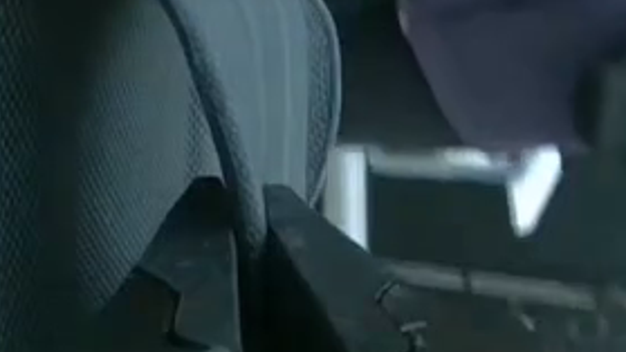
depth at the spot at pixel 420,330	68 mm.
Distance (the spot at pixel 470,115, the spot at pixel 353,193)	1755 mm.
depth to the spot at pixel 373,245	2563 mm.
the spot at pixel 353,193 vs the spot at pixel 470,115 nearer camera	The spot at pixel 470,115.
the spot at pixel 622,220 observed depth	2178 mm.
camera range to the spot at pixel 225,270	78 mm.
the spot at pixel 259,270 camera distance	91 mm.
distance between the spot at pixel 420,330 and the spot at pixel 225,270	21 mm.
